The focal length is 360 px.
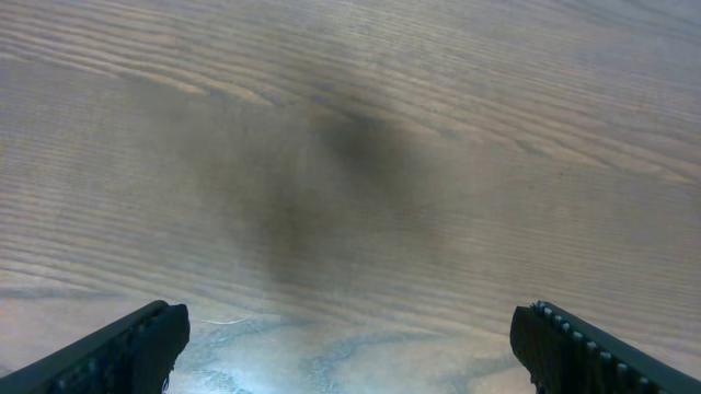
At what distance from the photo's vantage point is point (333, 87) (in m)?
0.34

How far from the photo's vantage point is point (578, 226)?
33.9 centimetres

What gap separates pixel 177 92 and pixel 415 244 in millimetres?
253

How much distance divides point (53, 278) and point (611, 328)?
1.513ft

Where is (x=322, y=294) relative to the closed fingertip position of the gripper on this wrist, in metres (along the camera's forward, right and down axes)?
(0.193, -0.024, 0.045)

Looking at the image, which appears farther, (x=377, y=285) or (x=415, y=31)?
(x=415, y=31)

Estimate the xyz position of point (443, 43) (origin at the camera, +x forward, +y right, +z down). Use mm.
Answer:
(380, 96, -166)

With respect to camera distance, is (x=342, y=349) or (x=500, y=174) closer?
(x=342, y=349)

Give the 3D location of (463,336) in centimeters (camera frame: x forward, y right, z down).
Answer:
(29.4, 9.1, 11.5)

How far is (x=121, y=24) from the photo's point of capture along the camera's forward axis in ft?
1.09

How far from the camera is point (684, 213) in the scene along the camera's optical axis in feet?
1.18

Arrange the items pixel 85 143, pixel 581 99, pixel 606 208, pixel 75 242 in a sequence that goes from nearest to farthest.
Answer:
pixel 75 242
pixel 85 143
pixel 606 208
pixel 581 99

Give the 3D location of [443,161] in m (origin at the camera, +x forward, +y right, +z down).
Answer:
(0.339, 0.085, -0.035)

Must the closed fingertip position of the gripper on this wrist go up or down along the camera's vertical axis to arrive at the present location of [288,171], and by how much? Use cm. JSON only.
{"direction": "up", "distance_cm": 5.7}

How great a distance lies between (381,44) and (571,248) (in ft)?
0.90

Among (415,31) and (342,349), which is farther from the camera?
(415,31)

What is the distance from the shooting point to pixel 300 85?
34.1cm

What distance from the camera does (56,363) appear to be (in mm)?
60

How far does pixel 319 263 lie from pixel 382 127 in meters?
0.14

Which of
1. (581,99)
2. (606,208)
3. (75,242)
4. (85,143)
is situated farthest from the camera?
(581,99)

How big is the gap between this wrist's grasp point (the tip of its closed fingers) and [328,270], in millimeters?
202

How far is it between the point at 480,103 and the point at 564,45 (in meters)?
0.14

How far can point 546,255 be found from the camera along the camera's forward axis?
1.068 ft

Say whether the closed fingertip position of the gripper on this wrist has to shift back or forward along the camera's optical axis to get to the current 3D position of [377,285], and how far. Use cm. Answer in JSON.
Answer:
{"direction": "forward", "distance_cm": 20.1}

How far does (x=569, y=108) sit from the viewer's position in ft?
1.24

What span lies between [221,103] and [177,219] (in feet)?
0.37

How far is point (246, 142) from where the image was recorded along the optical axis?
31.6 centimetres
